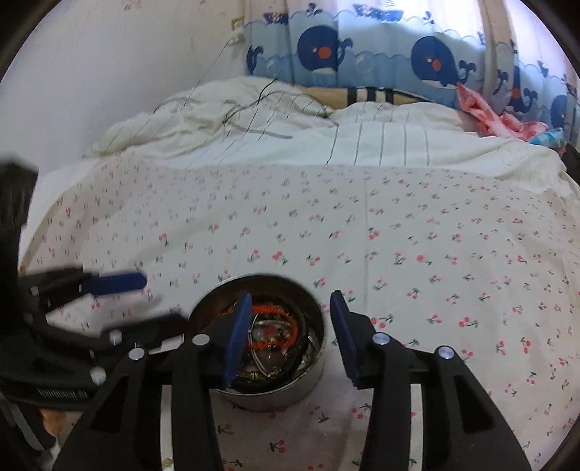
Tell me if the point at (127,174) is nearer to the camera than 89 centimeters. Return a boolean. true
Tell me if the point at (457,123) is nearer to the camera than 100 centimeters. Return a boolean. true
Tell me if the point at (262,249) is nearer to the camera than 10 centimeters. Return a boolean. false
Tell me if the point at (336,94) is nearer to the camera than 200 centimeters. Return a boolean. true
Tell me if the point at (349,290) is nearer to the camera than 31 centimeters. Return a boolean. true
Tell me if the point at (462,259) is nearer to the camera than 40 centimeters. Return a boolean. true
